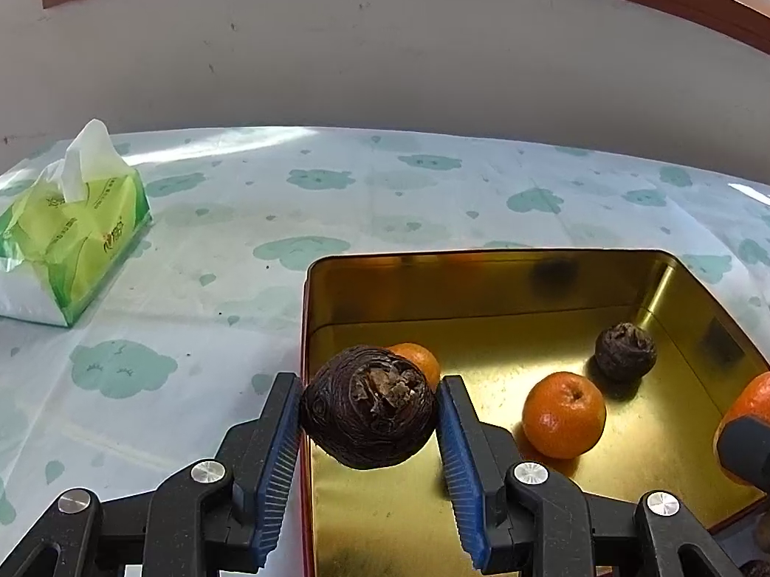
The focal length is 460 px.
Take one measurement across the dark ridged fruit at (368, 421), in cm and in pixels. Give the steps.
Actual size ≈ 3.3 cm
Opposite edges: (367, 470), (370, 345)
Size in pixels = sqrt((370 - 367)^2 + (470 - 345)^2) = 125 px
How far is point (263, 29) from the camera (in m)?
0.579
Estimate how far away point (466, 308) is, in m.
0.264
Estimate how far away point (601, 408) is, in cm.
18.0
